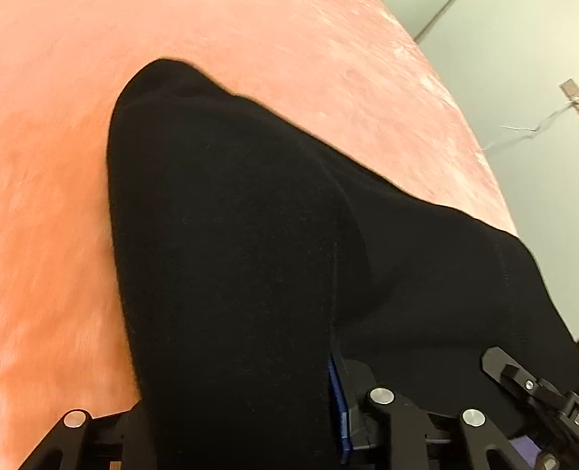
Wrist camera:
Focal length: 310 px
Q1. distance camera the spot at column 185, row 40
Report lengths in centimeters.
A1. ~24.8 cm

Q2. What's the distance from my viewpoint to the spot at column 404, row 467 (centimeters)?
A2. ~4.8 cm

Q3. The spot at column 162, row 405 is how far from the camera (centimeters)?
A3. ~6.2 cm

